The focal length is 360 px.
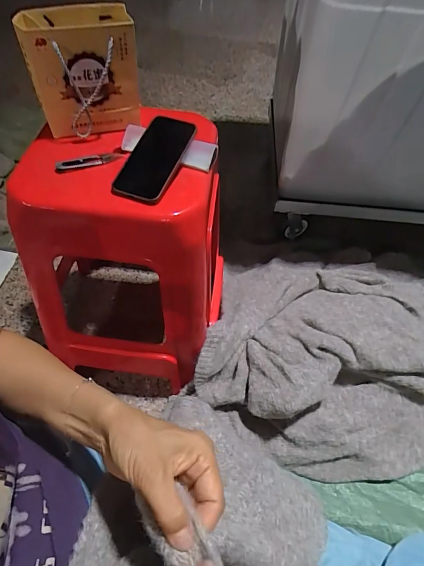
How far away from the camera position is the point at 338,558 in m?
0.43

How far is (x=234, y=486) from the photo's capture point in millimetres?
352

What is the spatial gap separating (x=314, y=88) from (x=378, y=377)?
2.065ft

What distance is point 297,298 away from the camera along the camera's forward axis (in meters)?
0.90

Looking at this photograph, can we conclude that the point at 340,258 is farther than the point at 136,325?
Yes

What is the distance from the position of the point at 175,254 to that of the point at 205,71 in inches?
57.70

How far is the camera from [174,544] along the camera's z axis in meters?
0.23

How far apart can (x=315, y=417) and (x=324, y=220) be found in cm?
59.4

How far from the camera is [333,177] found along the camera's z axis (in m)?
0.99

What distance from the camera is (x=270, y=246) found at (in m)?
1.12

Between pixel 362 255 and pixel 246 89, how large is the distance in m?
1.10

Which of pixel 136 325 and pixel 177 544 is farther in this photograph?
pixel 136 325

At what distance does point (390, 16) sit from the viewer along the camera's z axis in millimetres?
704

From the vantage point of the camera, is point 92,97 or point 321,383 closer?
point 92,97

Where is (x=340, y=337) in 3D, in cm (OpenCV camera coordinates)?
(25.5, 11.1, 72.0)

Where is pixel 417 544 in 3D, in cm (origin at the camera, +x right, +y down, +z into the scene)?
(33.4, 42.6, 55.9)

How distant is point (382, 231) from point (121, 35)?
907 millimetres

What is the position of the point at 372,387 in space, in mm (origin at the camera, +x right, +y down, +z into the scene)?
(329, 218, 739)

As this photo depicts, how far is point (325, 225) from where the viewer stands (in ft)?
3.68

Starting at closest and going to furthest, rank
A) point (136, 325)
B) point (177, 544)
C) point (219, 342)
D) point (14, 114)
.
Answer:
point (177, 544) < point (219, 342) < point (136, 325) < point (14, 114)

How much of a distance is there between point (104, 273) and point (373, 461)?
0.82 meters

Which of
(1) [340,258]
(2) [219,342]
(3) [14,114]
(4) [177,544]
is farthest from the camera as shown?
(3) [14,114]

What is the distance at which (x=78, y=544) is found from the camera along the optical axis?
280 mm
